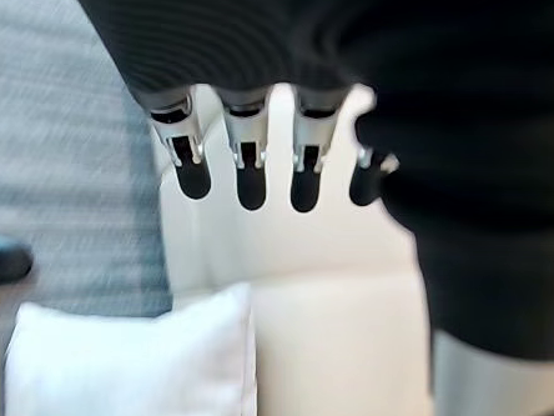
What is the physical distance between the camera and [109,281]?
0.609m

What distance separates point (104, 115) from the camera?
673 mm

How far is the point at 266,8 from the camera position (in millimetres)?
69

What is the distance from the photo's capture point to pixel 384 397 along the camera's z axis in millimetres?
356

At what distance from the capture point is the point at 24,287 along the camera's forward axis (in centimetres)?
54.9

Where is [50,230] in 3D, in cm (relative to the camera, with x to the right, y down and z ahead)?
(-32.4, 3.6, 58.8)

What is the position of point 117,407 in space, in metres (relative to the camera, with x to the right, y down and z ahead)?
(-0.140, 0.175, 0.333)

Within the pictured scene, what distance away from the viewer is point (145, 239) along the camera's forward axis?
25.67 inches

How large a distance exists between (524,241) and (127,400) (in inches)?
14.29

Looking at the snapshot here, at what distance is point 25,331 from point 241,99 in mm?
545

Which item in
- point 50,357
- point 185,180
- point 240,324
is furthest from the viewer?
point 50,357

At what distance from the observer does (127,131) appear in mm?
684

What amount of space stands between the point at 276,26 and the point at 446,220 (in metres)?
0.045

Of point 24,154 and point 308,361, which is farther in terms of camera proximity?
point 24,154

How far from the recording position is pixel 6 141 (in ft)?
1.956

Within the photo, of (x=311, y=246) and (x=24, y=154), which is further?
(x=24, y=154)

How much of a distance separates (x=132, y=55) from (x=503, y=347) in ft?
0.302

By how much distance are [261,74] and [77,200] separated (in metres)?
0.604

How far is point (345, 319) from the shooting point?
35.3cm

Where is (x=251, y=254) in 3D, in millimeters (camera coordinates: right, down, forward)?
(-26, 46, 383)

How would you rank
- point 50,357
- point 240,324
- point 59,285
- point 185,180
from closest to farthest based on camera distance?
point 185,180 < point 240,324 < point 50,357 < point 59,285

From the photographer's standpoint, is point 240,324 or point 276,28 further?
point 240,324

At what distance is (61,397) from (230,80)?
1.361ft
